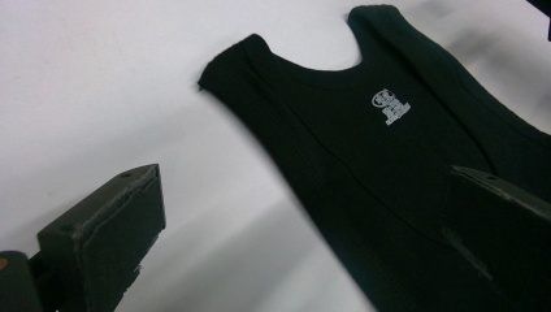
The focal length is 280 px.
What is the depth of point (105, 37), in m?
0.16
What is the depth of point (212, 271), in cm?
11.6
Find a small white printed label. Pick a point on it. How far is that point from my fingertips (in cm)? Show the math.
Where the fingertips would meet: pixel (299, 174), depth ≈ 11.4 cm
Small white printed label: pixel (390, 108), depth ≈ 19.5 cm
Ahead = object depth − fingertip depth = 19.5 − 11.4 = 8.1 cm
Right of the fingertips ≈ 7.0 cm
Down from the fingertips ≈ -4.0 cm
Distance = √(ahead² + right² + down²) = √(8.1² + 7.0² + (-4.0)²) = 11.4 cm
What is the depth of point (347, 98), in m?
0.19
